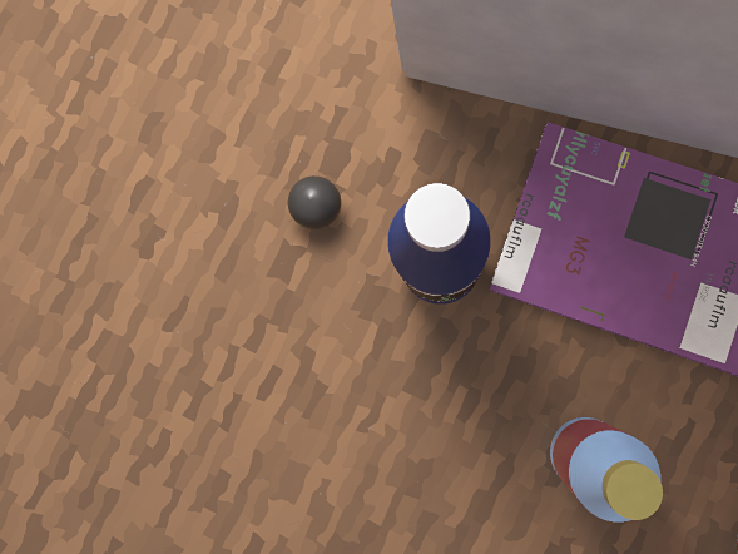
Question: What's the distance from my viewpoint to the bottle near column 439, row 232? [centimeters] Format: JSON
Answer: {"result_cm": 36.3}

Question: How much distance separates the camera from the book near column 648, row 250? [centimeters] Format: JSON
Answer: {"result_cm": 56.5}

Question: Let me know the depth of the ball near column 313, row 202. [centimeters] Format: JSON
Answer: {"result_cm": 56.6}

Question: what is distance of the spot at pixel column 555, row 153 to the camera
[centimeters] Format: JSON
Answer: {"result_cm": 57.7}

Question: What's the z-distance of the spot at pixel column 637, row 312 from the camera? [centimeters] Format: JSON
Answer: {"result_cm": 56.2}

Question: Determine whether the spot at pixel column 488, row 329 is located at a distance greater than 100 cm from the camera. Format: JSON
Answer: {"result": false}

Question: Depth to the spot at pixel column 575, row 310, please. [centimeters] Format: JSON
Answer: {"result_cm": 56.6}

